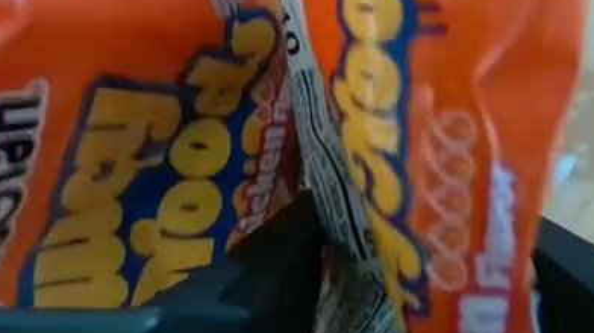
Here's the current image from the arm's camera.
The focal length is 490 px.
Measured in the wrist cam image, the packet seen at [94, 165]'s vertical distance from the end effector's aim line is 1 inch up.
